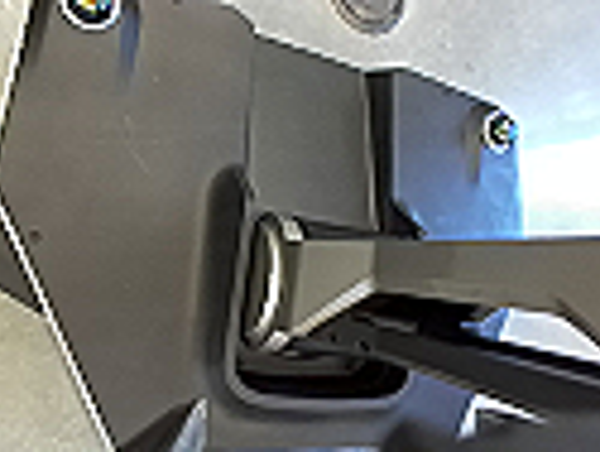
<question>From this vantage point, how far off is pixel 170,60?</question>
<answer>around 43.5 centimeters</answer>
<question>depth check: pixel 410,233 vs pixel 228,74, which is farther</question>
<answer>pixel 410,233</answer>
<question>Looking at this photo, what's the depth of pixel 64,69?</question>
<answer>around 38.7 centimeters</answer>
